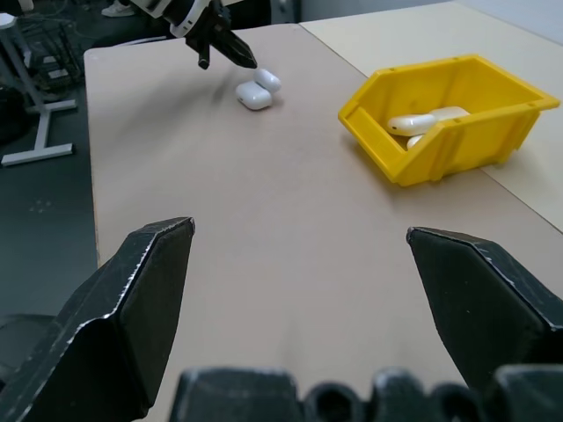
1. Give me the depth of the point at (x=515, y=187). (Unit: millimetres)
343 mm
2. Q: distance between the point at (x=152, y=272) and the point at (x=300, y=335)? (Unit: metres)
0.192 m
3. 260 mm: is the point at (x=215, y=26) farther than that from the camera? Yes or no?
yes
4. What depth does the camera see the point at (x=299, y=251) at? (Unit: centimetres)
29.2 cm
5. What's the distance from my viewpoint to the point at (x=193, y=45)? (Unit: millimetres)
455 mm
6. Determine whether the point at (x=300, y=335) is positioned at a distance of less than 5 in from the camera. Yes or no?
no
